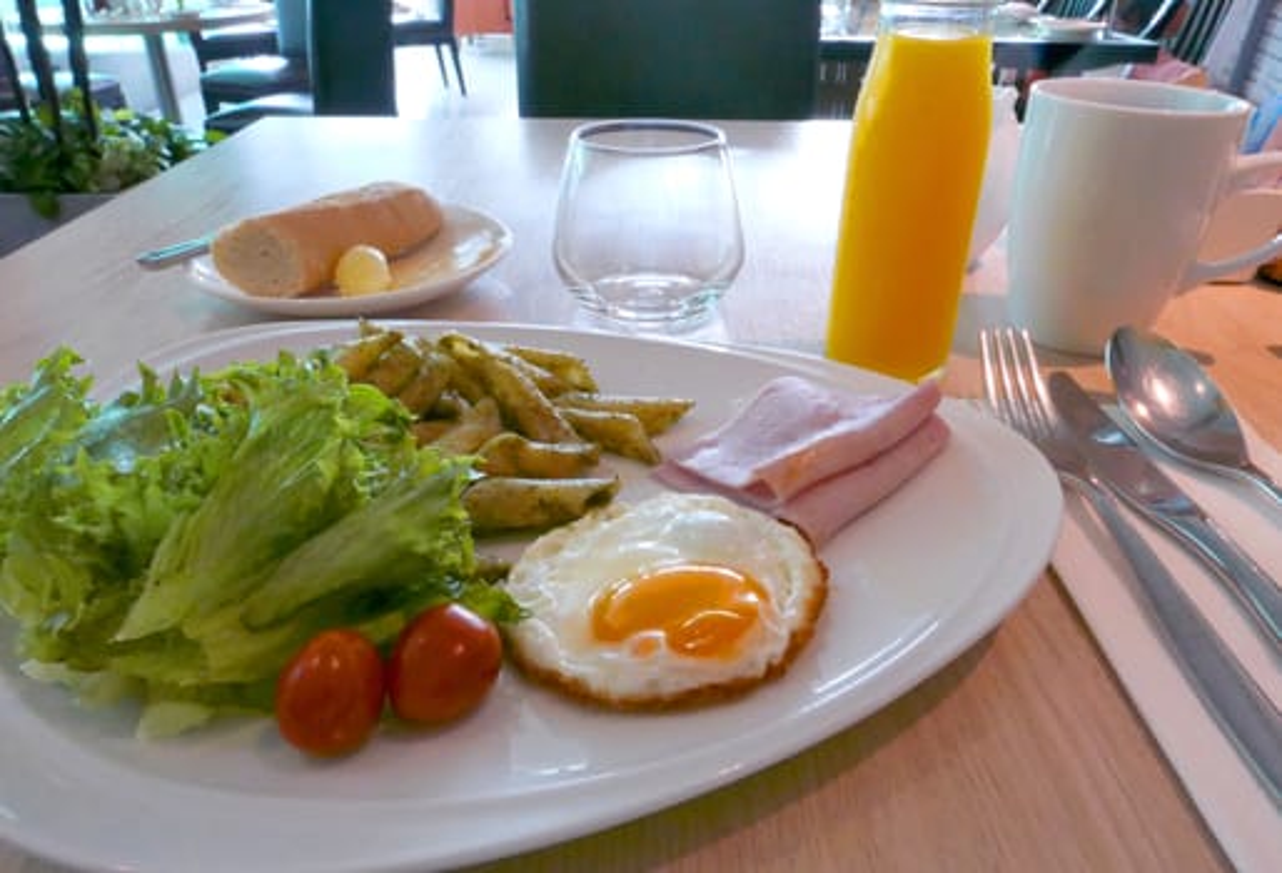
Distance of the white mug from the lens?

Around 0.506 meters

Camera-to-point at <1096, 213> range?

Around 0.512 meters

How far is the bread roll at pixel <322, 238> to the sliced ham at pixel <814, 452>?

Around 0.278 meters

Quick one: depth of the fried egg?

Around 0.356 meters

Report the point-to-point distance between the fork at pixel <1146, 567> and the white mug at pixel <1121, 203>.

Around 0.180 meters

